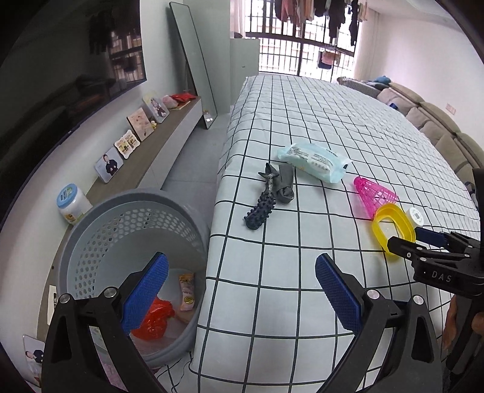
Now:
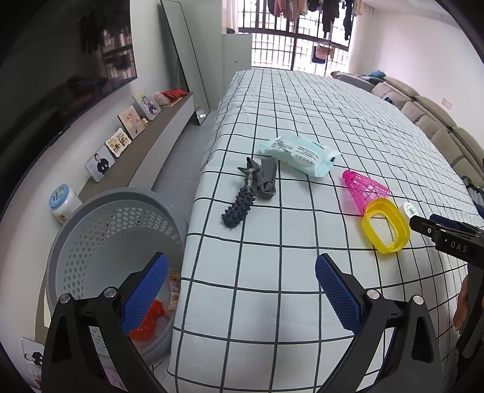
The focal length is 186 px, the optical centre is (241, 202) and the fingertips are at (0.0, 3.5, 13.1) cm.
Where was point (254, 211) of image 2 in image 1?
[274, 214]
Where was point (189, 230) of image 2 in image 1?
[212, 231]
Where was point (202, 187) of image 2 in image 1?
[223, 190]
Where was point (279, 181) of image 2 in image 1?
[296, 186]
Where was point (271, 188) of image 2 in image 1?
[290, 193]
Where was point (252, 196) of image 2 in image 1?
[273, 200]
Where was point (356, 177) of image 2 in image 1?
[366, 184]
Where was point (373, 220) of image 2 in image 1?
[382, 224]
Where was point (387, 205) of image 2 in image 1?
[394, 210]
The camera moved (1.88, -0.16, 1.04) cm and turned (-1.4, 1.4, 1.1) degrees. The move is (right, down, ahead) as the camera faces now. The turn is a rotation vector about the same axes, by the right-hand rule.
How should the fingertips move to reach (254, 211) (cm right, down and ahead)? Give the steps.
Same point in image 1: (274, 214)
Lens distortion: too large to triangulate
Estimated depth: about 20.4 cm
Right of the camera = (x - centre x) * depth / focal length = (254 - 241) * 20.4 / 186 = 1.4 cm
Down from the camera = (y - centre y) * depth / focal length = (211 - 202) * 20.4 / 186 = 1.0 cm
From the fingertips = (right, down, depth) - fingertips = (1.4, 1.0, 20.4) - (0.0, 3.5, 13.1) = (1.4, -2.5, 7.3) cm
Would the fingertips close on that exact spot? no
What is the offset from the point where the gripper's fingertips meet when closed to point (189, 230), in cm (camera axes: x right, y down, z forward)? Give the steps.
Same point in image 1: (212, 231)
Lens distortion: too large to triangulate
Estimated depth: about 18.6 cm
Right of the camera: about -5.4 cm
Down from the camera: about 2.9 cm
From the fingertips = (right, down, depth) - fingertips = (-5.4, 2.9, 18.6) - (0.0, 3.5, 13.1) = (-5.4, -0.6, 5.5) cm
Would the fingertips close on that exact spot? no
